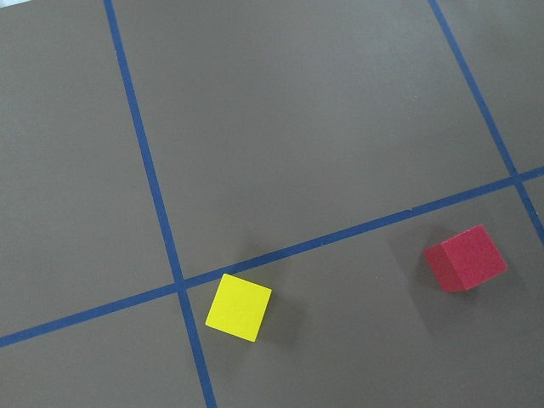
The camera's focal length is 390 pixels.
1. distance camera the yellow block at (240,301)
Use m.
Depth: 0.380 metres.
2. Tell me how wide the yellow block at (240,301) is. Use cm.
Maybe 4.9 centimetres.
